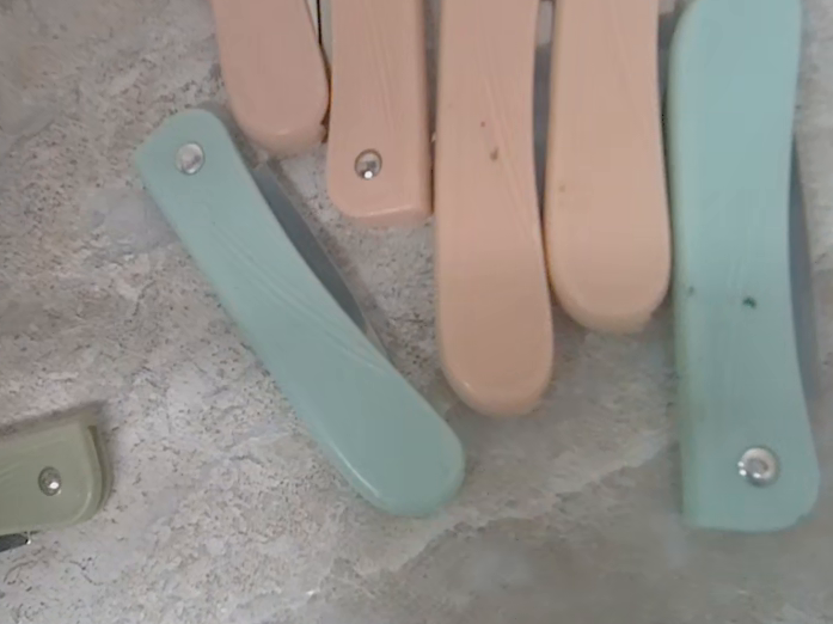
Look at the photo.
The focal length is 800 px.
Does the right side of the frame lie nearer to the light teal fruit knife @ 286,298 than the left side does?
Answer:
No.
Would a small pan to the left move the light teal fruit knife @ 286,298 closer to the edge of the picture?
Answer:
No.
